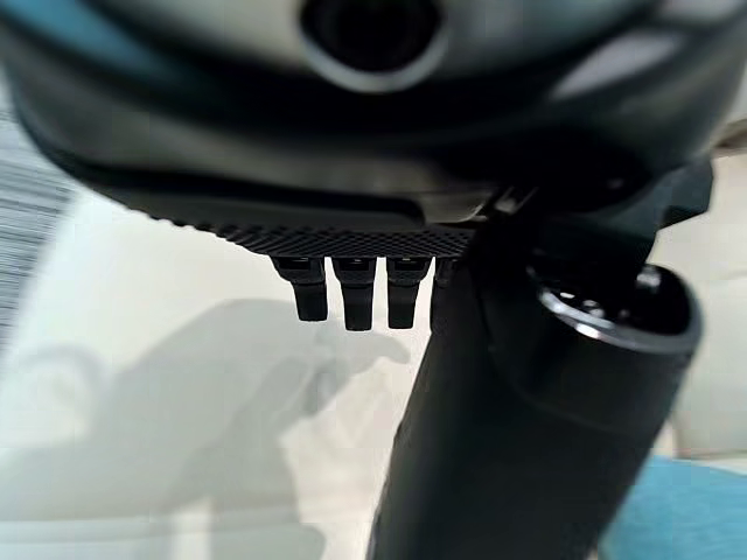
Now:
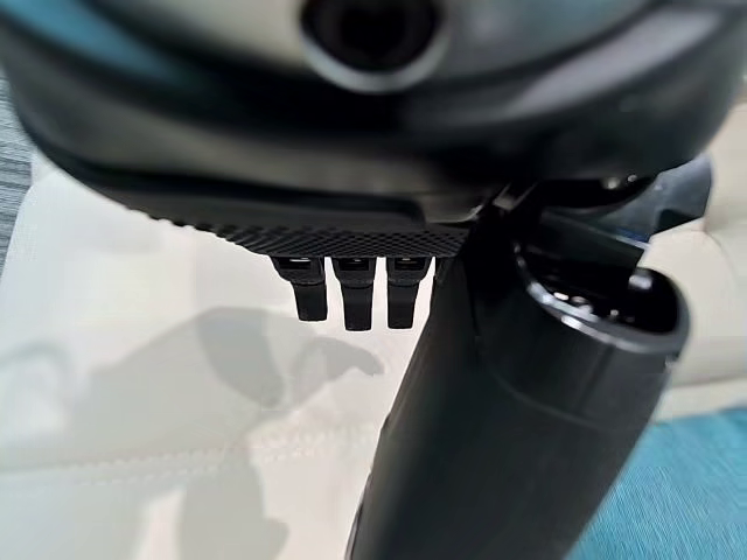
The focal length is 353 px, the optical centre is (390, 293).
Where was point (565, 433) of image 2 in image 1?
on the gripper
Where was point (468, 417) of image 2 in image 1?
on the gripper
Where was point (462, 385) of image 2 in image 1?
on the gripper
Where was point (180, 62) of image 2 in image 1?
on the gripper
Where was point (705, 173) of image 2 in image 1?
on the gripper
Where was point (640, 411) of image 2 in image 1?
on the gripper
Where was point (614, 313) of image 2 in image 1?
on the gripper
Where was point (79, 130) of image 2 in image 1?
on the gripper
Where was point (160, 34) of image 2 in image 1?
on the gripper
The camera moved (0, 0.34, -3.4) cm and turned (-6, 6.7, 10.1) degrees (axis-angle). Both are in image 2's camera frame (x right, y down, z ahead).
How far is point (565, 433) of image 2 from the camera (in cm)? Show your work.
Match in image 1: it moves with the camera, so can't triangulate
Depth by eye ≈ 6.4 cm
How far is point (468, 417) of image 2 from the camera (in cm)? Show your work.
Match in image 1: it moves with the camera, so can't triangulate
Depth by eye ≈ 7.0 cm
